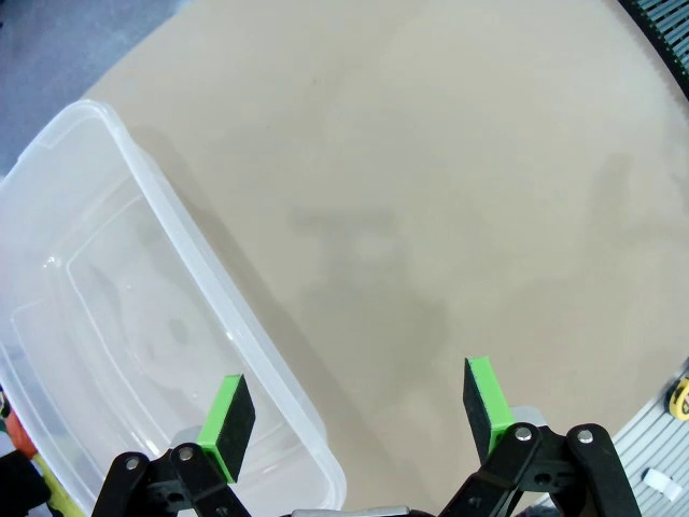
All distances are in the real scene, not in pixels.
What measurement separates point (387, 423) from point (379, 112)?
258 mm

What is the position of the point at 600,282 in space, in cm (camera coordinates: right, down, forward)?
(23.0, 1.6, 29.9)

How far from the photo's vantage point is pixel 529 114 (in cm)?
29.9

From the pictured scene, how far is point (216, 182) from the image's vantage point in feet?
1.014

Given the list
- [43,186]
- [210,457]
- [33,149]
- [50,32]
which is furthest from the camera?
[50,32]

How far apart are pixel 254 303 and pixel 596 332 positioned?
0.303m

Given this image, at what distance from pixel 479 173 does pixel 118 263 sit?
323 millimetres

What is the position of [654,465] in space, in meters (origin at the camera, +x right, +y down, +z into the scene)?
(0.483, 0.314, 0.408)

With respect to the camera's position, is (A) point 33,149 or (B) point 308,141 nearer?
(A) point 33,149

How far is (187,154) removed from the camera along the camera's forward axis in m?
0.310

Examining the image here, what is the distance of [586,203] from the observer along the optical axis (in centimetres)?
29.8

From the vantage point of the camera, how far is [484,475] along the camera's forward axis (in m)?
0.083

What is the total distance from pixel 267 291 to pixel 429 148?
175 mm

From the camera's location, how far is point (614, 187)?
0.297 m

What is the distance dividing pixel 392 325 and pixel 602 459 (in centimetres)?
22.8

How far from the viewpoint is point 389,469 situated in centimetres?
30.7

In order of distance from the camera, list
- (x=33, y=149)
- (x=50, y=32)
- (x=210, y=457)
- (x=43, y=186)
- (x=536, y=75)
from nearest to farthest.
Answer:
(x=210, y=457)
(x=33, y=149)
(x=43, y=186)
(x=536, y=75)
(x=50, y=32)

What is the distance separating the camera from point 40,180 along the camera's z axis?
24.5 centimetres

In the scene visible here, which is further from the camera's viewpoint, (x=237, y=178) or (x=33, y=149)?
(x=237, y=178)

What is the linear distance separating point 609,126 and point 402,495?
0.395 m

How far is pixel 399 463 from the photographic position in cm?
30.6

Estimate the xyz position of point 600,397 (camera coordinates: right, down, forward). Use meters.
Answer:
(0.243, 0.127, 0.300)

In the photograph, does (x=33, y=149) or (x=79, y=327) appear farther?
(x=79, y=327)
